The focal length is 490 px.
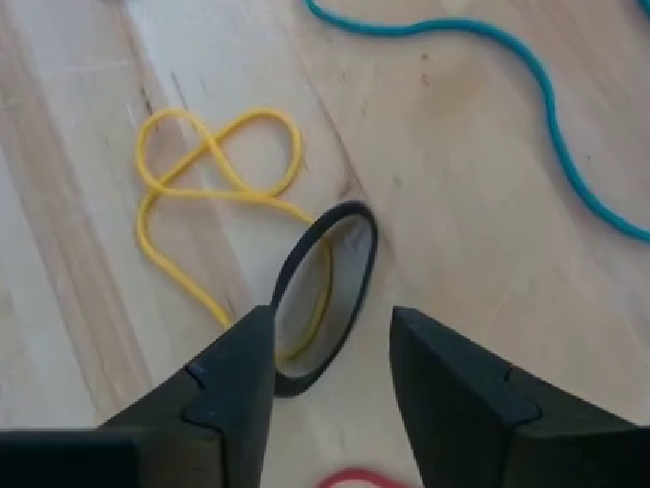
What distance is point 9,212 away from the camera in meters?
0.177

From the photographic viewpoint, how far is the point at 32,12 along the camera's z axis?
181 mm

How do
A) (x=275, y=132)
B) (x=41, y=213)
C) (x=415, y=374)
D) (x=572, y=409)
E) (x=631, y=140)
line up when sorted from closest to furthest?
(x=572, y=409) → (x=415, y=374) → (x=631, y=140) → (x=275, y=132) → (x=41, y=213)

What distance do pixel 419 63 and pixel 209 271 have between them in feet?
0.292

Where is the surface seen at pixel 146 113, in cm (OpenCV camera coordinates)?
(-6.2, -4.5, 16.5)

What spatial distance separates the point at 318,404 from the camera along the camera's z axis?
142 millimetres

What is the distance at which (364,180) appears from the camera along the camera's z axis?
14.4 cm

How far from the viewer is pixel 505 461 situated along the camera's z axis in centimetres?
6.3

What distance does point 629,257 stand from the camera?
12.6cm

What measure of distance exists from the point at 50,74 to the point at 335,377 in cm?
15.2

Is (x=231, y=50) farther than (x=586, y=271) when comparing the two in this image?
Yes

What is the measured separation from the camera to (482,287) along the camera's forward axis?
0.134 meters

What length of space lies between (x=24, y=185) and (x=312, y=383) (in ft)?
0.427

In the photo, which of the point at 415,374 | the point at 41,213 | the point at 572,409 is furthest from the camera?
the point at 41,213

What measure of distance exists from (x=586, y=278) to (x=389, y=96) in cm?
7.2

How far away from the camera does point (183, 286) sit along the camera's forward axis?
0.156 m

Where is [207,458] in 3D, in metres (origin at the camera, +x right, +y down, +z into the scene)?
(-0.013, 0.023, 0.051)

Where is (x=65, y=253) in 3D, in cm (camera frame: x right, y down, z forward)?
(-9.3, 0.3, 16.9)

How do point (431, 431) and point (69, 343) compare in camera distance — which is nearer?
point (431, 431)

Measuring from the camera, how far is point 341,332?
0.467 feet

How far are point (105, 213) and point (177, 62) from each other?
0.058 metres

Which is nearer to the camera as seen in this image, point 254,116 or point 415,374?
point 415,374

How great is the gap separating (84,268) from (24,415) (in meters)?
0.059
